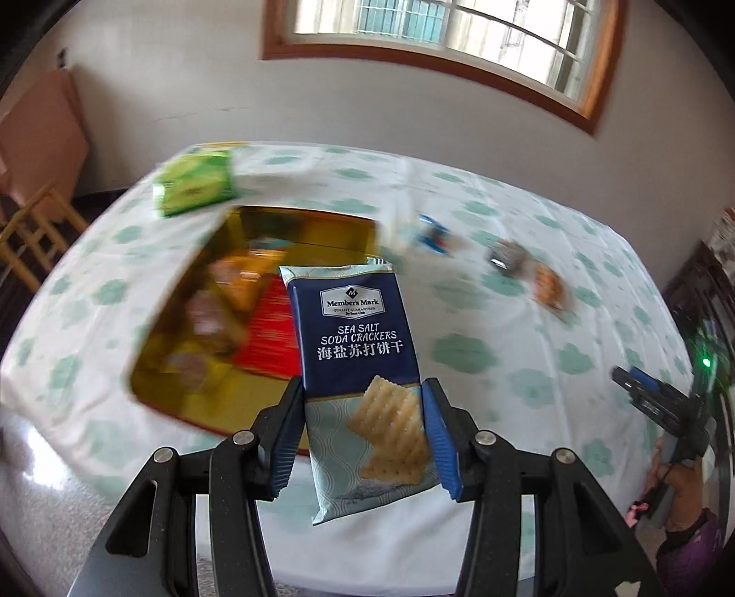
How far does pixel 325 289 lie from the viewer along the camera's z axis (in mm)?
129

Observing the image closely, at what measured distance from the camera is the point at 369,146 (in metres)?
1.113

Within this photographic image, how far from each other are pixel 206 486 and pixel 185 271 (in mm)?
223

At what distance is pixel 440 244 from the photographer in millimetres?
358

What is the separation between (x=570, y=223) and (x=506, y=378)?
508mm

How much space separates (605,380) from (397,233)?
1.130ft

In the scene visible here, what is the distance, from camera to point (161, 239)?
316 mm

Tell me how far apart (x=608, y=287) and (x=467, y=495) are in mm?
544

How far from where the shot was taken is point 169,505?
4.4 cm

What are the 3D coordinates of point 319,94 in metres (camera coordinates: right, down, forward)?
(-0.202, -0.937, 0.940)

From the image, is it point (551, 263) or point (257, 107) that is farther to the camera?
point (257, 107)

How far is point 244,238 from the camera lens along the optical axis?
31.4cm

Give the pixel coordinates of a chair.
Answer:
(36,229)

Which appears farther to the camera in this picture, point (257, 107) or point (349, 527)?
point (257, 107)

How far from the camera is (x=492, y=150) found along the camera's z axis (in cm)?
102.5

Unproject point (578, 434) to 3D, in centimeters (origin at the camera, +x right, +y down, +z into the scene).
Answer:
(22.1, 12.7, 21.2)

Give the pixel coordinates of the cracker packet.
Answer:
(356, 348)

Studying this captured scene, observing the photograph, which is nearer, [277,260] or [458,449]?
[458,449]

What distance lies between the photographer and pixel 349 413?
0.333 ft
